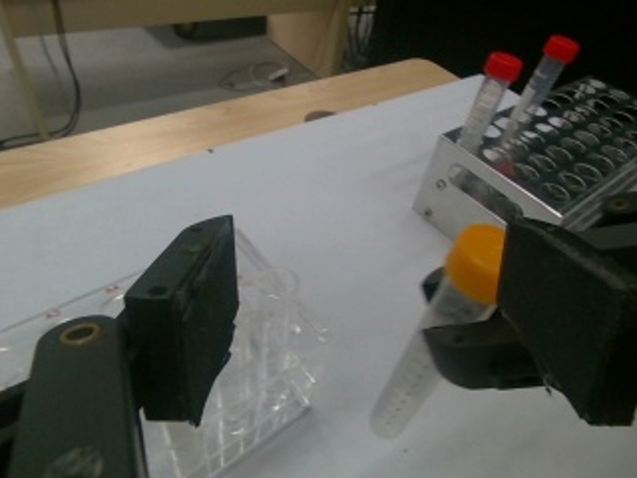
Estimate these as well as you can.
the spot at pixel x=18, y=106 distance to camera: 1.60 metres
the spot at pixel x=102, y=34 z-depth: 2.08 metres
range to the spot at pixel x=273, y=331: 0.19 metres
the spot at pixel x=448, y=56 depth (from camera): 1.27 metres
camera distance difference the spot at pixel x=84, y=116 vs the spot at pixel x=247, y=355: 1.41 metres
